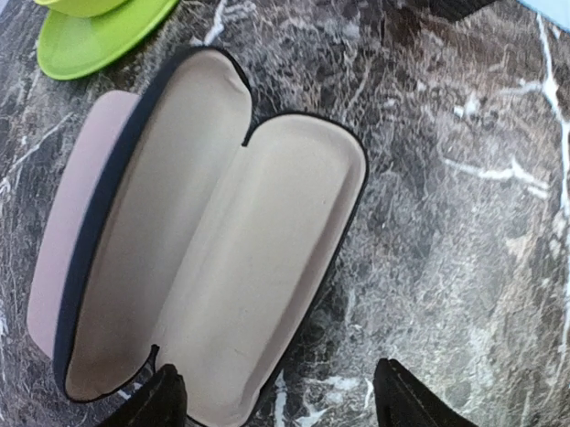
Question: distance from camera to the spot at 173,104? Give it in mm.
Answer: 99 millimeters

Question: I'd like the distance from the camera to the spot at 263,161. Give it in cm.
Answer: 14.6 centimeters

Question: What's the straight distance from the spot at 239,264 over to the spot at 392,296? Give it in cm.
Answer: 7.6 centimeters

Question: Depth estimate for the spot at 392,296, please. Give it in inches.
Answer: 5.6 inches

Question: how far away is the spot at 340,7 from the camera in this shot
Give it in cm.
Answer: 16.2 centimeters

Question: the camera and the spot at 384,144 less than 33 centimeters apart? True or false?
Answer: true

